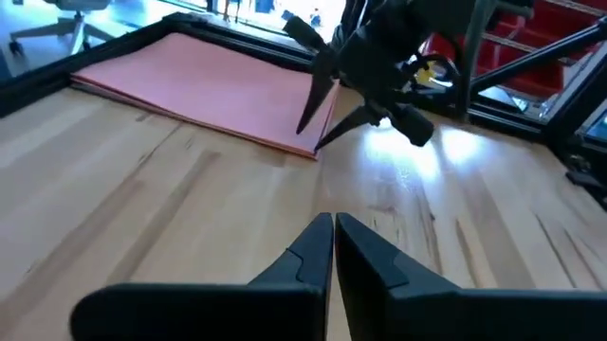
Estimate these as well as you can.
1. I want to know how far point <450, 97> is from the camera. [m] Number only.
0.552
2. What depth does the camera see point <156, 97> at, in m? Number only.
0.384
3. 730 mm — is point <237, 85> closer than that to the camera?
Yes
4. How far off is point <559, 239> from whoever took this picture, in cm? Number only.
35.8
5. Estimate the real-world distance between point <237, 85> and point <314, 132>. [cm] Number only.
14.8
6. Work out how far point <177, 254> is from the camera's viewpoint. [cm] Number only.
23.2
